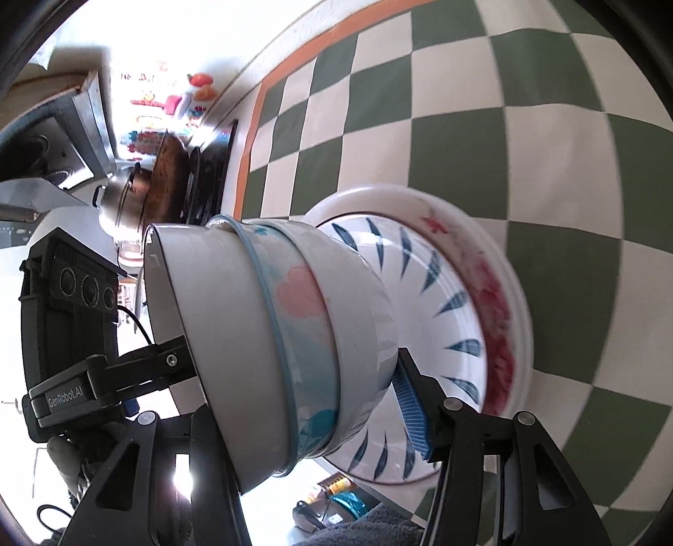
For this image, determine the depth of the point at (240, 293). About 68mm.
Depth to the point at (328, 295), please. About 83mm.
What depth does the camera see the point at (491, 101) at? About 119mm.
Along the viewing direction, how far away is the point at (146, 190)? About 663mm.
